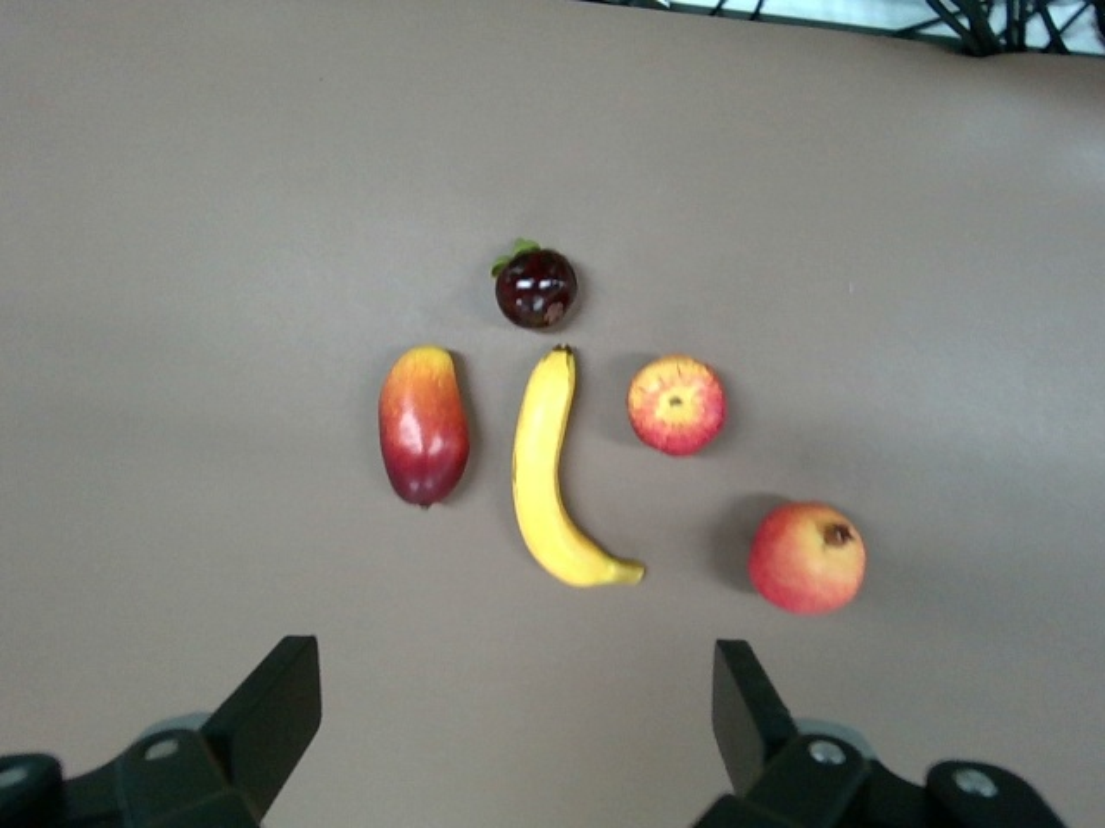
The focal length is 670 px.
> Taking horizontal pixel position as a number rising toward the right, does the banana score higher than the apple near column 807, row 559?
no
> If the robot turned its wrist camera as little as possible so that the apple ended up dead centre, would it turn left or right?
right
